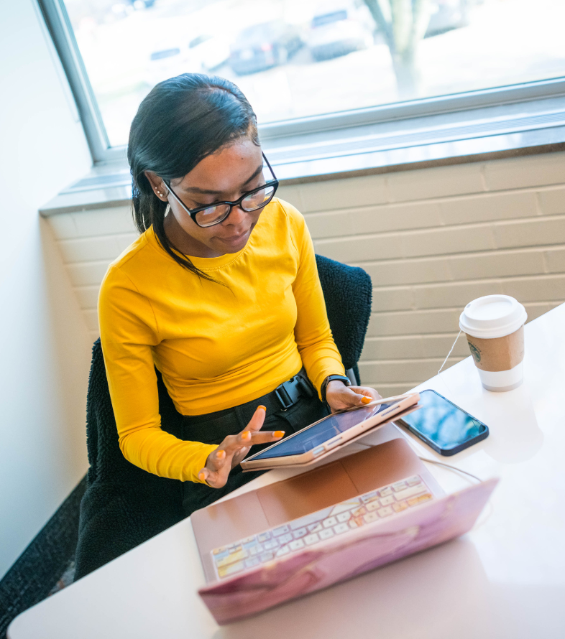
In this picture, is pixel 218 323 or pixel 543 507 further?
pixel 218 323

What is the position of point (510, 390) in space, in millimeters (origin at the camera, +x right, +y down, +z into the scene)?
(369, 115, 949)

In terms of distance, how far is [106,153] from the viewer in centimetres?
216

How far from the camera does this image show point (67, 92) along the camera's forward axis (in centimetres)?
203

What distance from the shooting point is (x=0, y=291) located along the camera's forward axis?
66.5 inches

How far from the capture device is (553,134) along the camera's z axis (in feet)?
4.98

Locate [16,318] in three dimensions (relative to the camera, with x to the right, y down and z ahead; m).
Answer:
(-0.80, 0.00, 1.76)

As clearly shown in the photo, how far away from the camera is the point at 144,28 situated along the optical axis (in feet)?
6.54

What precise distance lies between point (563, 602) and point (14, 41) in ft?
6.50

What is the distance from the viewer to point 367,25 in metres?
1.86

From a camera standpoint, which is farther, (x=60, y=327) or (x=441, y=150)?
(x=60, y=327)

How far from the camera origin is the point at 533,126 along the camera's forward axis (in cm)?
159

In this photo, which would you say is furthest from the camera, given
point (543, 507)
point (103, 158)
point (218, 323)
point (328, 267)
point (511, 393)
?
point (103, 158)

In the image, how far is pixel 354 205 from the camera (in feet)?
5.53

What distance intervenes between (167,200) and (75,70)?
49.1 inches

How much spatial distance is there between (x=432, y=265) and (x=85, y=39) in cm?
142

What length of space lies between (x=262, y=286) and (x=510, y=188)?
0.80 meters

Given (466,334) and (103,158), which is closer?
(466,334)

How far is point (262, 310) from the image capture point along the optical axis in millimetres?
1194

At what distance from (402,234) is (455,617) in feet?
4.01

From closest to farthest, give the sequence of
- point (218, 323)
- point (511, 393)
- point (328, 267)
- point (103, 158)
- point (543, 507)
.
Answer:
point (543, 507), point (511, 393), point (218, 323), point (328, 267), point (103, 158)

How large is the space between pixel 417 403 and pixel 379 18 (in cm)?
146

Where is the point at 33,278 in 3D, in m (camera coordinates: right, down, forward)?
(-0.78, -0.13, 1.83)
